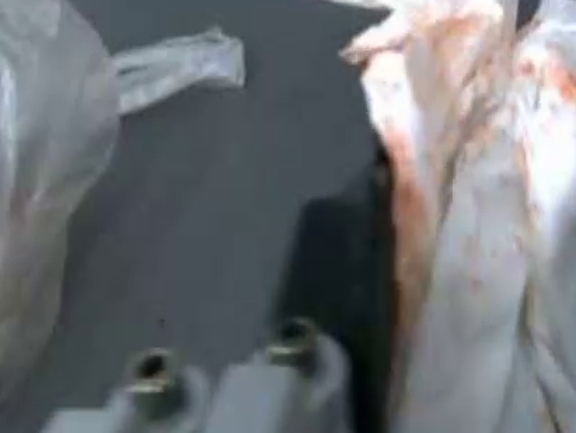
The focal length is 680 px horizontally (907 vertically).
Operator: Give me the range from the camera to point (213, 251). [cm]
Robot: Roughly 15.2 cm
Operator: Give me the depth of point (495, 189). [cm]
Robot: Roughly 11.3 cm
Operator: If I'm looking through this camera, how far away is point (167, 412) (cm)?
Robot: Roughly 8.5 cm
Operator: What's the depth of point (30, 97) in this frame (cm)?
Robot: Roughly 13.9 cm
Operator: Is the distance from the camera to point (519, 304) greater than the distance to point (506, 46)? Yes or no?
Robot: No
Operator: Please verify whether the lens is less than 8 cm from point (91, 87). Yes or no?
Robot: No
